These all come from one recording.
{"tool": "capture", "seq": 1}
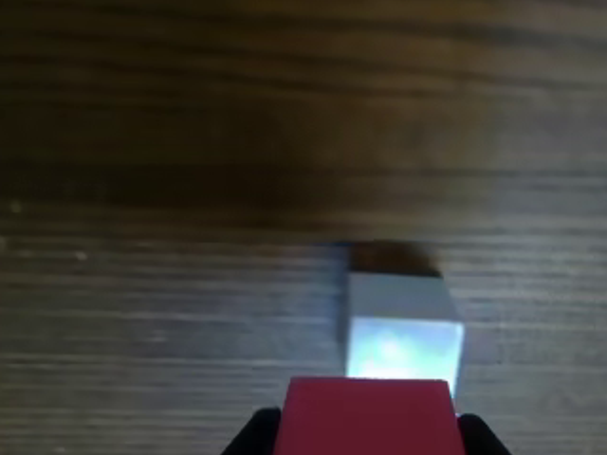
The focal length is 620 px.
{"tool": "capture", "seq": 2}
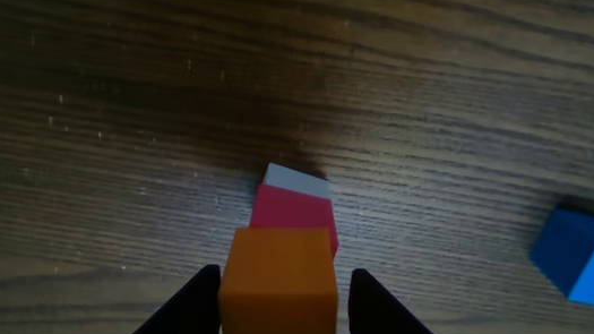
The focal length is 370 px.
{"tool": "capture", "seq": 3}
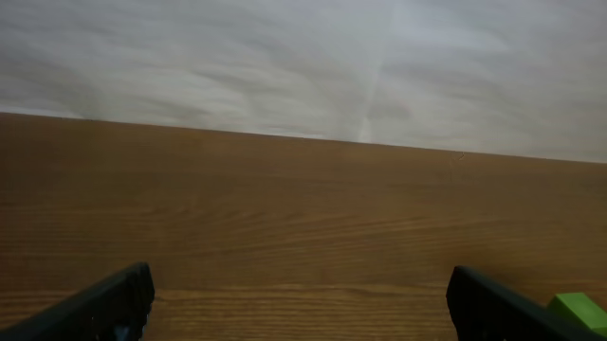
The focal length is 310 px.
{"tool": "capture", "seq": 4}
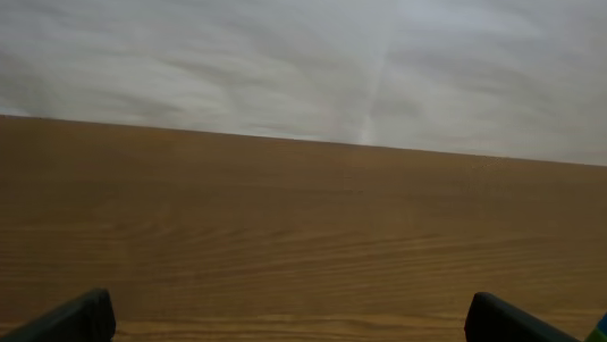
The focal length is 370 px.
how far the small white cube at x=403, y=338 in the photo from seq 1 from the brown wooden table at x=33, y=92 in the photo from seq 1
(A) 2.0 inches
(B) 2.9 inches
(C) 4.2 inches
C
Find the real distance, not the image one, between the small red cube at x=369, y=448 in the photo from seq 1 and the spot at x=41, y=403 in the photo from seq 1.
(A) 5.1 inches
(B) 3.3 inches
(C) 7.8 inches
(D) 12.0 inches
A
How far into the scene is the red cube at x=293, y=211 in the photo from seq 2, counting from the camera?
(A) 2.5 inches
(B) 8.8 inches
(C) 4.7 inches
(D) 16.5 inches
C
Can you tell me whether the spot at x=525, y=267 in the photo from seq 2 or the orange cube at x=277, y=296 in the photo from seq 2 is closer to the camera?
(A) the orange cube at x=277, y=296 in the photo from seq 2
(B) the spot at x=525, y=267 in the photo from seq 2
A
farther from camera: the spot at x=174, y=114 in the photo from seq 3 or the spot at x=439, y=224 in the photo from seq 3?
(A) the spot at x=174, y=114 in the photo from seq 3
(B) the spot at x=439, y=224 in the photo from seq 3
A
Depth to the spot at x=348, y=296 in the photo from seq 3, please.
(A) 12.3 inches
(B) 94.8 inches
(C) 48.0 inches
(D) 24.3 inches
A
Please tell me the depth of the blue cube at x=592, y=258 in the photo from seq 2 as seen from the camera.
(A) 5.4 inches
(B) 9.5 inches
A
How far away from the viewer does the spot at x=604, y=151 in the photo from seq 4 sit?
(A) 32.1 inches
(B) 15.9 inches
A
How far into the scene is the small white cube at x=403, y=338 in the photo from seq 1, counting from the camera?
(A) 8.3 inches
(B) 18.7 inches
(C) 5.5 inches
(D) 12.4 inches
C
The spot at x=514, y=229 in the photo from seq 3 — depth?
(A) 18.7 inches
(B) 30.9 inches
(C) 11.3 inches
A
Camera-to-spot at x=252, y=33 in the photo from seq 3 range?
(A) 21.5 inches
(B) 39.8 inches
A
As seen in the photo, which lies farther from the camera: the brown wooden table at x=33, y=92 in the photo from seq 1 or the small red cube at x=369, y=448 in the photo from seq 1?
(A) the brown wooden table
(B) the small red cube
A
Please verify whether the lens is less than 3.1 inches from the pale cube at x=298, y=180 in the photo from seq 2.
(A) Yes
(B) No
B
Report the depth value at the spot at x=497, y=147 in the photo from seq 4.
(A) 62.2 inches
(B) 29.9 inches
B
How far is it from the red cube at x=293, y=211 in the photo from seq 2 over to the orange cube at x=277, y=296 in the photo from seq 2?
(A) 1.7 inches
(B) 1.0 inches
A
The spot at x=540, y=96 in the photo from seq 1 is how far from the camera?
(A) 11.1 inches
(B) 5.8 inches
B
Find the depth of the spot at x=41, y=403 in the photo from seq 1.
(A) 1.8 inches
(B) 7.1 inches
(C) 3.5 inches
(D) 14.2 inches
B
